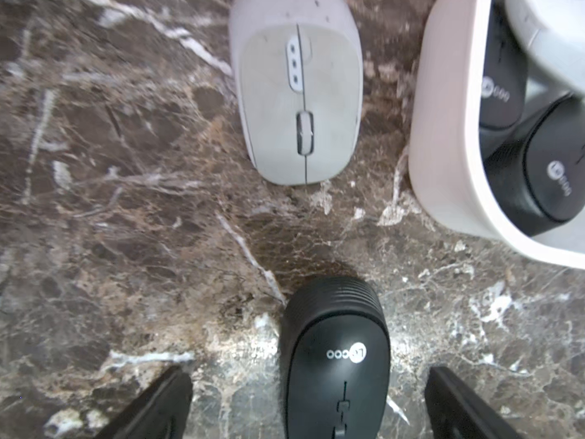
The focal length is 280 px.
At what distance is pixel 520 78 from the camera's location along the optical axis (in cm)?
15.3

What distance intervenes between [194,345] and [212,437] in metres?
0.050

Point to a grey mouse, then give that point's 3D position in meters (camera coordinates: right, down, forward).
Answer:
(298,87), at (0.003, -0.056, 0.126)

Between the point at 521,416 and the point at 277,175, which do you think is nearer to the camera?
the point at 277,175

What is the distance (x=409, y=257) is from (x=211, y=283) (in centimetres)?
12.0

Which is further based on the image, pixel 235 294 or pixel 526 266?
pixel 526 266

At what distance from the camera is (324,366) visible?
0.437 ft

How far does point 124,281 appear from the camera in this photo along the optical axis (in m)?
0.150

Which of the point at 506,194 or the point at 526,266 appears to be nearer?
the point at 506,194

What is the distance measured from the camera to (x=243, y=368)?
0.518 ft

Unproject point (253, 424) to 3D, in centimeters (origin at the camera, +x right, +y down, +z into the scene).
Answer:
(-2.2, 11.0, 15.9)

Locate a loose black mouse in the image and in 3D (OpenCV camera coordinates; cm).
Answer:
[334, 375], at (2.1, 7.2, 13.4)

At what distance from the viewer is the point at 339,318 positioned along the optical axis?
0.444 feet

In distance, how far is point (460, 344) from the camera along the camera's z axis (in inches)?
6.96

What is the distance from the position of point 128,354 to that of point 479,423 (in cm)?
15.8

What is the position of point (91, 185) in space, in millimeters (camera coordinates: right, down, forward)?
(-102, -16, 148)

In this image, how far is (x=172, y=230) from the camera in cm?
15.3

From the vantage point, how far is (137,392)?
0.494 ft

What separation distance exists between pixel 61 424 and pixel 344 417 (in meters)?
0.143
